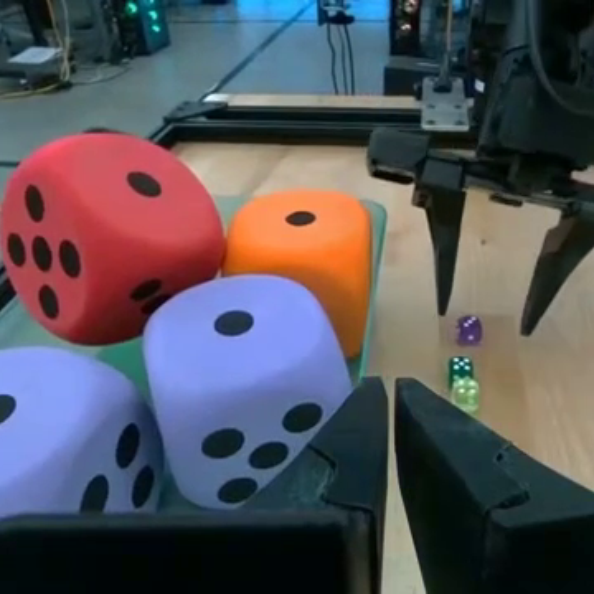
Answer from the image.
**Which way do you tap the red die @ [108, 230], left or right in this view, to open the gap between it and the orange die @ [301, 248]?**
left

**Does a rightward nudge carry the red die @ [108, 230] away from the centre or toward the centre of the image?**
toward the centre

